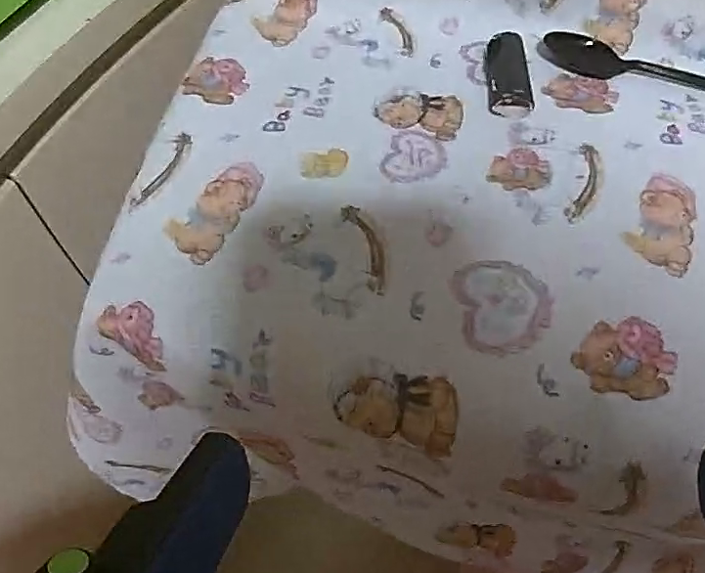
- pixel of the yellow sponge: Can't see any yellow sponge.
- range to the surface at (349, 380): 178 mm.
